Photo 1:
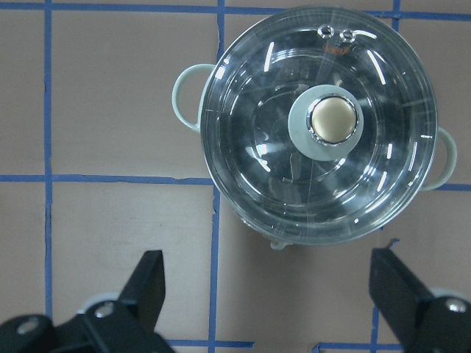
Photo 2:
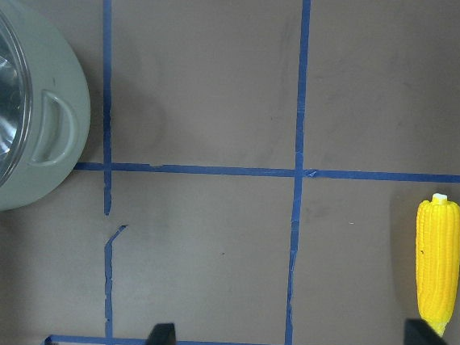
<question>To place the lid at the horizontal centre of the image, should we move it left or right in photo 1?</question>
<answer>Left.</answer>
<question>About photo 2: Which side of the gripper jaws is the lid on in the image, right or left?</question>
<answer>Left.</answer>
